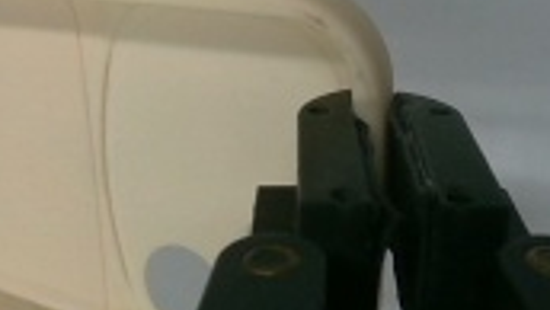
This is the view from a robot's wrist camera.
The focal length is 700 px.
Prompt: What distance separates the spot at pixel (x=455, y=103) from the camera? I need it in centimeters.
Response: The camera is 17.7 cm from the spot at pixel (x=455, y=103).

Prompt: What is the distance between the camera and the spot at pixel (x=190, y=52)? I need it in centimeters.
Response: Close to 10.2 cm.

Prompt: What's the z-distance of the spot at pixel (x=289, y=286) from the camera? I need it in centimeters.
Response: 6.4 cm.

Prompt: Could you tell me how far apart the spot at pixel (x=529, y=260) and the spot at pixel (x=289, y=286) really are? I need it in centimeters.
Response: Somewhere around 2.4 cm.

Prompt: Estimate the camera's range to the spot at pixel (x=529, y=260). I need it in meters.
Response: Around 0.067 m.

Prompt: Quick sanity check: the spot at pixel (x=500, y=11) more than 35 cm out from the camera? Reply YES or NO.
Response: NO

